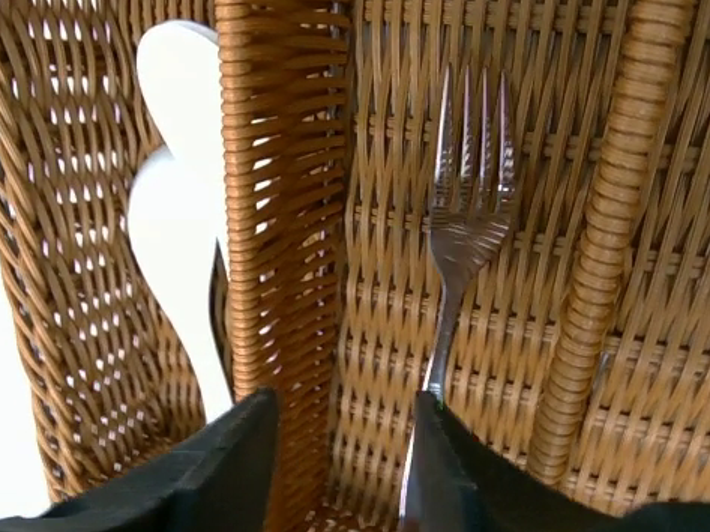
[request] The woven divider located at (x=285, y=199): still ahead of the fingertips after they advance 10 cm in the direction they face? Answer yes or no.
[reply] no
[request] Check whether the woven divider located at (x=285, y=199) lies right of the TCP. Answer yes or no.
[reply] no
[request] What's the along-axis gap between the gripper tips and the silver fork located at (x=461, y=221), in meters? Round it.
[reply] 0.05 m more.
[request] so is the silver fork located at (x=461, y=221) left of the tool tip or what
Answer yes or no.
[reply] no
